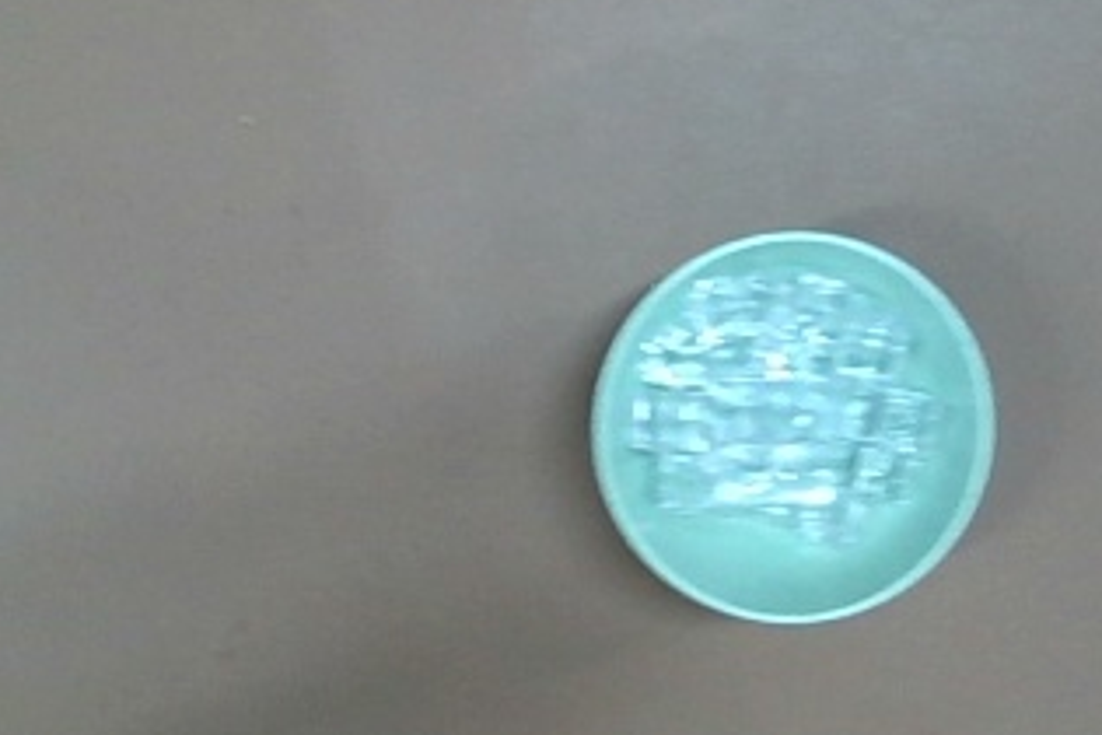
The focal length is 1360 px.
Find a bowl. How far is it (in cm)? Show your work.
Position in the image: (795, 547)
Endpoints: (592, 427), (995, 427)
Span in the image = 995 - 592 = 403 px
True span ≈ 13.9 cm
Distance from the camera = focal length × true span / span in the image = 1360 × 13.9 / 403 = 46.9 cm
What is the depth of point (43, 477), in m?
0.510
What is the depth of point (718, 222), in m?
0.506
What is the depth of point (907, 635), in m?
0.522
